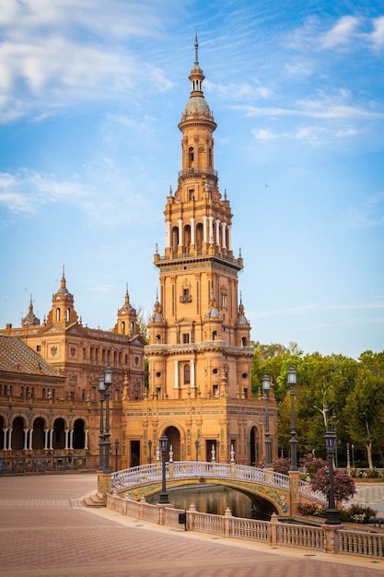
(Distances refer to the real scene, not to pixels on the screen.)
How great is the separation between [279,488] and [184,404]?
32604 millimetres

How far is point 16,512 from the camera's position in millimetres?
36281

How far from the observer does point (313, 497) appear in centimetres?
4756

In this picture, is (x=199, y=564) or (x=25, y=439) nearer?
(x=199, y=564)

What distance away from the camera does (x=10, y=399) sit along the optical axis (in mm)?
74938

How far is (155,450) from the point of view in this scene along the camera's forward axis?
7944 cm

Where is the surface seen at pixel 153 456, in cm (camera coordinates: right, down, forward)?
(-387, 1681, 7881)

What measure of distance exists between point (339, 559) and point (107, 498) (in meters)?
18.4

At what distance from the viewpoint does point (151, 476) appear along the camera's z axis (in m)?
44.7

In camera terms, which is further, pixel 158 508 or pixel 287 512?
pixel 287 512

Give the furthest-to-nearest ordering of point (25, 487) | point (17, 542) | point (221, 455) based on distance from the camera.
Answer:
point (221, 455)
point (25, 487)
point (17, 542)

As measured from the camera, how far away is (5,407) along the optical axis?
74.2m

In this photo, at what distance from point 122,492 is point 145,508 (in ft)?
26.3

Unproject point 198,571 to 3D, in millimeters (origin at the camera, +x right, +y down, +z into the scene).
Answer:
(173, 7618, 21203)

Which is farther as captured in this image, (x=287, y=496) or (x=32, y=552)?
(x=287, y=496)

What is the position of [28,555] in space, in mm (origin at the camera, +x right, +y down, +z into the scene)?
(-4891, 7955, 23516)

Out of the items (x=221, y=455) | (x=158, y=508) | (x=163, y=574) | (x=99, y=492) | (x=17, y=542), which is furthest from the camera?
(x=221, y=455)

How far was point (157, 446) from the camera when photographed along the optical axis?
78.6 metres

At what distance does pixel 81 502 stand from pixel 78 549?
17617mm

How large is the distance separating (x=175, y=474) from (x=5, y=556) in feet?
82.9

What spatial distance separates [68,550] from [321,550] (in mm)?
8111

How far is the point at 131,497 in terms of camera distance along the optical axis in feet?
139

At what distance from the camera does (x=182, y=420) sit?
7850 cm
